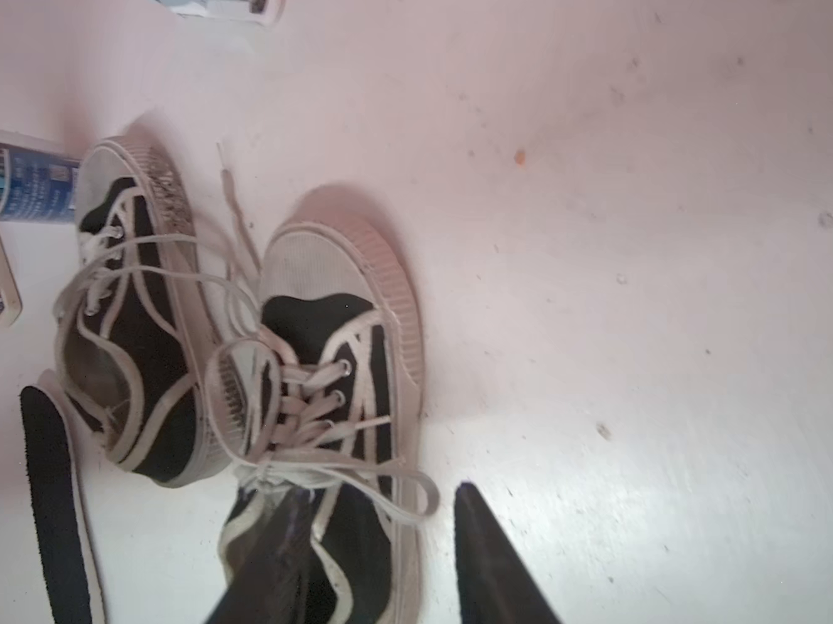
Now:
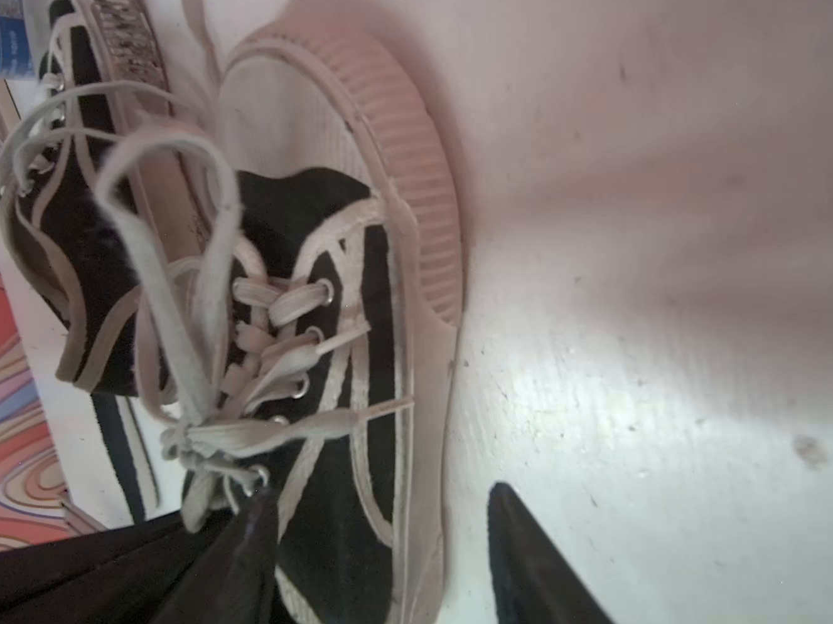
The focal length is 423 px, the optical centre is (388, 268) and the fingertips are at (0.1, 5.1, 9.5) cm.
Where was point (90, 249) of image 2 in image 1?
[150, 353]
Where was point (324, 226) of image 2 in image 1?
[344, 327]
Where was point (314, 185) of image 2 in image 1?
[337, 304]
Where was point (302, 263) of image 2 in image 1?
[328, 351]
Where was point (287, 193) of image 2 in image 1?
[317, 309]
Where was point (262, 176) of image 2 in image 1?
[299, 299]
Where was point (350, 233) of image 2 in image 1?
[362, 330]
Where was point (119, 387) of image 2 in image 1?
[157, 464]
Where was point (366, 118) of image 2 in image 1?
[371, 266]
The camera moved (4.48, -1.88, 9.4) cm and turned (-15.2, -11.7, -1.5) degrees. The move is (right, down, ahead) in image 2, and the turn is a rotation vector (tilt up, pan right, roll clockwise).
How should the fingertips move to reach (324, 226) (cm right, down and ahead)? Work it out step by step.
In image 1: (344, 327)
Lens distortion: small
Corrected for the turn = (344, 327) rotated by (15.2, 11.7, 1.5) degrees = (431, 214)
Parallax in x = 431 − 324 = 107 px
Pixels from centre = 431 − 388 = 43 px
Depth = (focal length × move right − pixels from centre × move ahead) ÷ parallax = (423 × 4.48 − 43 × 9.4) ÷ 107 = (1895.04 − 404.2) ÷ 107 = 1490.84 ÷ 107 = 13.9 cm
Right of the camera = (x − centre x) × depth ÷ focal length = (324 − 388) × 13.9 ÷ 423 = -2.1 cm
Down from the camera = (y − centre y) × depth ÷ focal length = (226 − 268) × 13.9 ÷ 423 = -1.4 cm
Offset = (right, down, depth) − fingertips = (-2.1, -1.4, 13.9) − (0.1, 5.1, 9.5) = (-2.2, -6.5, 4.4) cm
Between the fingers? no
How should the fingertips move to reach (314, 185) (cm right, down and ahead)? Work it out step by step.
In image 1: (337, 304)
Lens distortion: small
Corrected for the turn = (337, 304) rotated by (15.2, 11.7, 1.5) degrees = (425, 190)
Parallax in x = 425 − 314 = 111 px
Pixels from centre = 425 − 388 = 37 px
Depth = (focal length × move right − pixels from centre × move ahead) ÷ parallax = (423 × 4.48 − 37 × 9.4) ÷ 111 = (1895.04 − 347.8) ÷ 111 = 1547.24 ÷ 111 = 13.9 cm
Right of the camera ≈ -2.5 cm
Down from the camera ≈ -2.5 cm
Offset = (right, down, depth) − fingertips = (-2.5, -2.5, 13.9) − (0.1, 5.1, 9.5) = (-2.6, -7.6, 4.4) cm
Between the fingers? no
